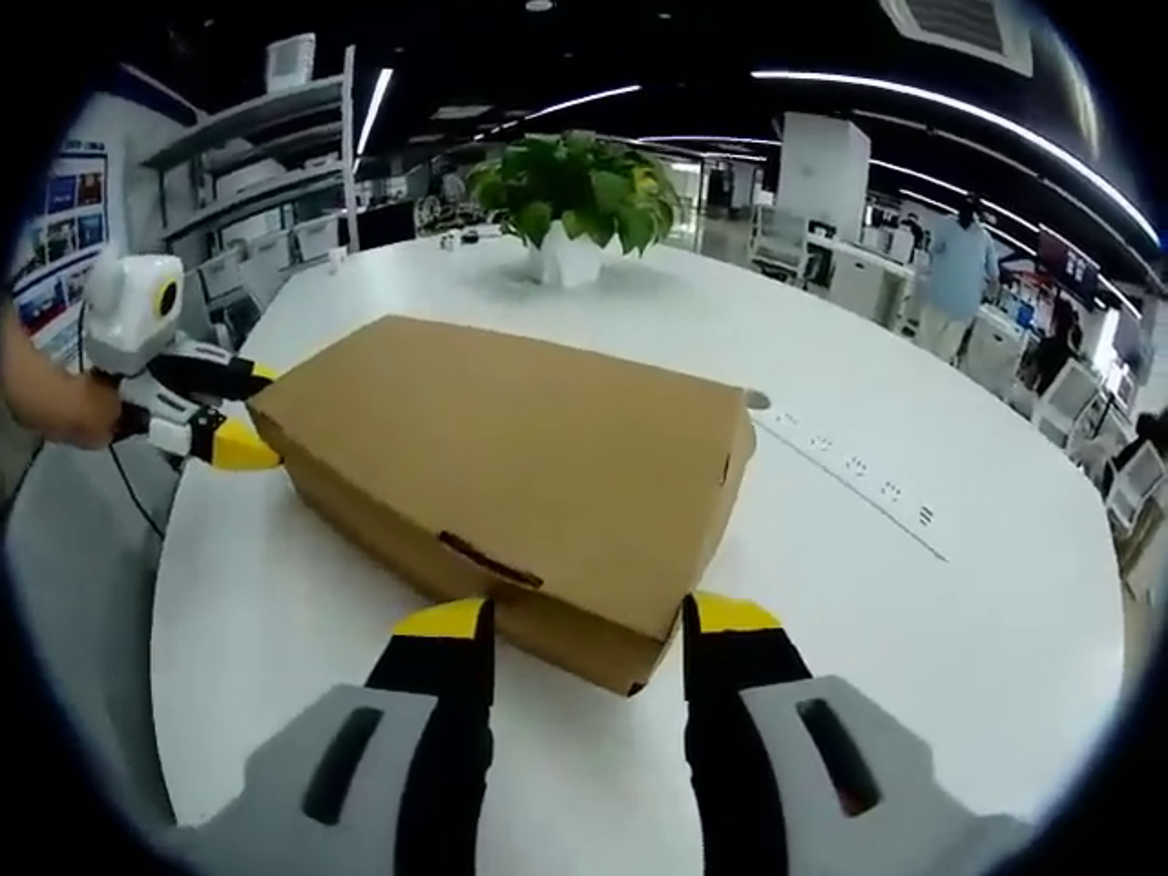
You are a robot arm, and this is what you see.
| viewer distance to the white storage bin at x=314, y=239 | 163.6 cm |
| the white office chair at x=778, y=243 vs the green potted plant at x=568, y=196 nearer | the green potted plant |
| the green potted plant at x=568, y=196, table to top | 25.7 cm |
